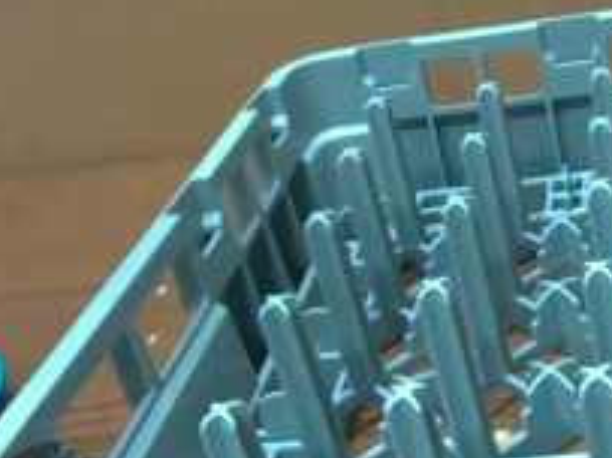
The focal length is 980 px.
Along the camera's viewing axis, the spot at pixel column 16, row 275 is 628 mm out.
The spot at pixel column 25, row 360 is at a depth of 536 mm.
The spot at pixel column 113, row 109 sits 723 mm from the camera.
A straight line from the spot at pixel column 1, row 10 to the spot at pixel column 233, row 182 would be 345 mm long.
The spot at pixel column 233, row 182 sits 437 mm from the camera.
The estimated depth of the spot at pixel column 1, row 10 from the camera is 710 mm.
